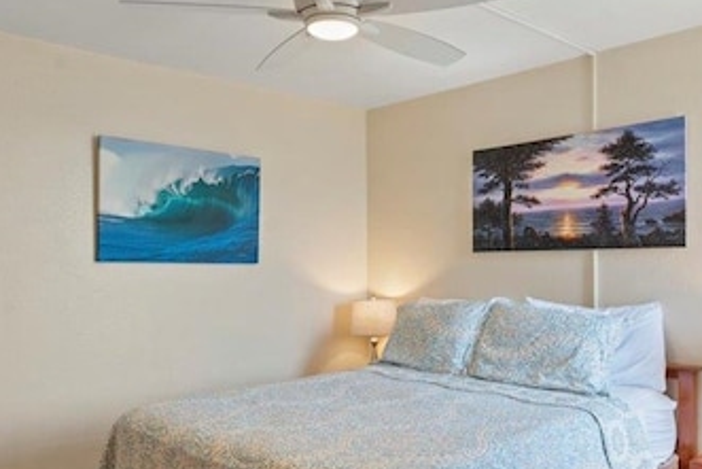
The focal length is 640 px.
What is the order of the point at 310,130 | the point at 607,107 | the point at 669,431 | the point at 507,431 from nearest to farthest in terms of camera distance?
the point at 507,431 < the point at 669,431 < the point at 607,107 < the point at 310,130

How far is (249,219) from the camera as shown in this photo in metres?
3.94

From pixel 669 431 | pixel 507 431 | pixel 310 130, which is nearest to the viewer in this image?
pixel 507 431

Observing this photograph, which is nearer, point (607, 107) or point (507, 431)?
point (507, 431)

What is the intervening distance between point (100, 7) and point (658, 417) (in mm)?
3005

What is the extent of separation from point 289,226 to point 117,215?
114 cm

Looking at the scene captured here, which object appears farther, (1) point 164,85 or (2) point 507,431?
(1) point 164,85

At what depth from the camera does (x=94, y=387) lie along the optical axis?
3.31 metres

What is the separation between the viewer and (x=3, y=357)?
3.03 meters

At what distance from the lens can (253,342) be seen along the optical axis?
3959 mm

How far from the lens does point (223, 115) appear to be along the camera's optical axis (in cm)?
388

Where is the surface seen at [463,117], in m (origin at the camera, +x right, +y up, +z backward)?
(0.71, 0.73, -4.06)

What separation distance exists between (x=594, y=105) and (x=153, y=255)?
2520 mm

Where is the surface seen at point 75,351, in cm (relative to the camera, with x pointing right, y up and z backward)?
(-139, -59, -325)

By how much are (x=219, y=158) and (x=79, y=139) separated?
78 centimetres

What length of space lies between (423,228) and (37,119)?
234cm

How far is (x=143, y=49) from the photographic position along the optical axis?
11.0 ft

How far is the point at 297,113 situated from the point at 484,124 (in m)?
1.22

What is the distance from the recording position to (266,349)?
13.2 feet

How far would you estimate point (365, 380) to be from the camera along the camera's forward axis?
3.09m

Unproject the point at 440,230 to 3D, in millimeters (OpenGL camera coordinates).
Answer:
(583, 23, -4152)

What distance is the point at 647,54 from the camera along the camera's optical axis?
3.22 metres

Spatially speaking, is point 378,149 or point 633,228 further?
point 378,149
